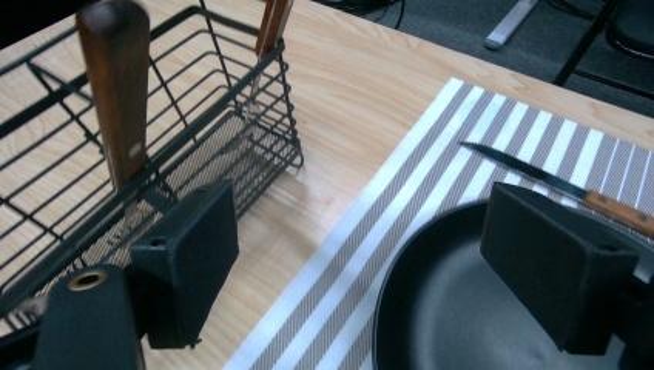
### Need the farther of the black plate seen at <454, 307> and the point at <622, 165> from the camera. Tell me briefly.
That's the point at <622, 165>.

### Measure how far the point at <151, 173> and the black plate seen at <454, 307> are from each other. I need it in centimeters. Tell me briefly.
Looks like 20.1 centimetres.

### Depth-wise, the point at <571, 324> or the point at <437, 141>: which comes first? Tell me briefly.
That's the point at <571, 324>.

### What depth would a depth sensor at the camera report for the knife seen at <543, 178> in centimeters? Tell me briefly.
28.2 centimetres or so.

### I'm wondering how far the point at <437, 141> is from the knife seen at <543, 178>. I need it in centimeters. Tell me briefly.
The distance is about 9.3 centimetres.

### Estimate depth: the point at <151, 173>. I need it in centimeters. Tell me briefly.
Approximately 15.3 centimetres.

